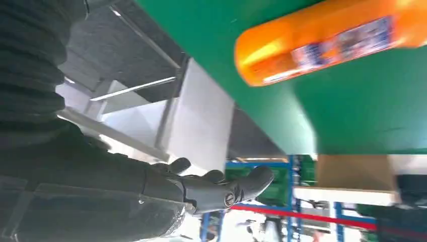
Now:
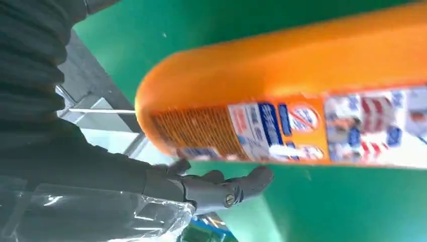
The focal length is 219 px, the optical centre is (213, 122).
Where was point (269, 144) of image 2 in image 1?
[313, 61]
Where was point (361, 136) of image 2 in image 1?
[352, 46]
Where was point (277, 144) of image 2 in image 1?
[317, 60]
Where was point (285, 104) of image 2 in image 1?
[320, 41]
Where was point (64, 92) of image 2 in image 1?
[79, 86]
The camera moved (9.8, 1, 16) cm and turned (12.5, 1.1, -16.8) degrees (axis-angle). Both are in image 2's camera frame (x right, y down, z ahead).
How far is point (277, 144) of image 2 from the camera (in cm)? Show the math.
Match in image 1: (317, 60)
Lens distortion: small
Corrected for the turn = (317, 60) rotated by (-12.5, -1.1, 16.8) degrees = (316, 140)
Parallax in x = 316 - 277 = 39 px
Pixels from centre = 316 - 213 = 103 px
Depth = (focal length * move right - pixels from centre * move ahead) / parallax = (219 * 9.8 - 103 * 16) / 39 = (2146.2 - 1648) / 39 = 498.2 / 39 = 12.8 cm
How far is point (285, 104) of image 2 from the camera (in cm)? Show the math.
Match in image 1: (320, 41)
Lens distortion: small
Corrected for the turn = (320, 41) rotated by (-12.5, -1.1, 16.8) degrees = (322, 123)
Parallax in x = 322 - 285 = 37 px
Pixels from centre = 322 - 213 = 109 px
Depth = (focal length * move right - pixels from centre * move ahead) / parallax = (219 * 9.8 - 109 * 16) / 37 = (2146.2 - 1744) / 37 = 402.2 / 37 = 10.9 cm
